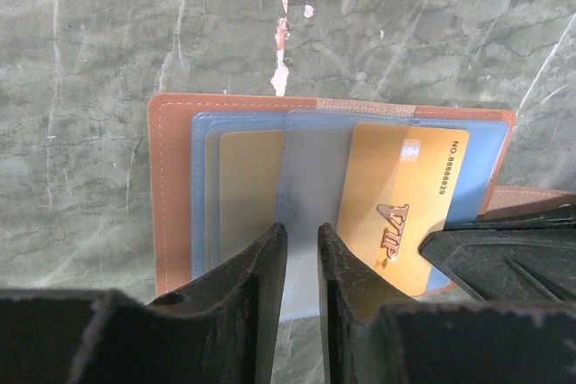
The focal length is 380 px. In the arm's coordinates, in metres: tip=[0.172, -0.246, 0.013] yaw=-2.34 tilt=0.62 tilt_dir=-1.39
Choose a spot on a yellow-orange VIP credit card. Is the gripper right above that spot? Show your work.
Yellow-orange VIP credit card: at (398, 201)
Going straight down, the gripper lands at: (292, 222)
Offset right in the picture ≈ 0.049 m
Offset up in the picture ≈ 0.001 m
Picture right, in the arm's axes = (cos(yaw), sin(yaw)) = (cos(-2.34), sin(-2.34)) = (-0.696, -0.718)
Picture up, in the arm's axes = (-sin(yaw), cos(yaw)) = (0.718, -0.696)
Move = offset right * picture right + offset up * picture up = 0.049 * (-0.696, -0.718) + 0.001 * (0.718, -0.696) = (-0.033, -0.036) m
New position = tip + move = (0.172, -0.246) + (-0.033, -0.036) = (0.139, -0.282) m
Distance to move = sqrt((-0.033)^2 + (-0.036)^2) = 0.049 m
Lined up (within 0.02 m)? 0.049 >= 0.02, so no
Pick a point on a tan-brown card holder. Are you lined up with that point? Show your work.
Tan-brown card holder: at (171, 192)
Going straight down, the gripper lands at: (292, 222)
Offset right in the picture ≈ -0.044 m
Offset up in the picture ≈ 0.018 m
Picture right, in the arm's axes = (cos(yaw), sin(yaw)) = (cos(-2.34), sin(-2.34)) = (-0.696, -0.718)
Picture up, in the arm's axes = (-sin(yaw), cos(yaw)) = (0.718, -0.696)
Move = offset right * picture right + offset up * picture up = -0.044 * (-0.696, -0.718) + 0.018 * (0.718, -0.696) = (0.044, 0.019) m
New position = tip + move = (0.172, -0.246) + (0.044, 0.019) = (0.216, -0.227) m
Distance to move = sqrt(0.044^2 + 0.019^2) = 0.048 m
Lined up (within 0.02 m)? 0.048 >= 0.02, so no
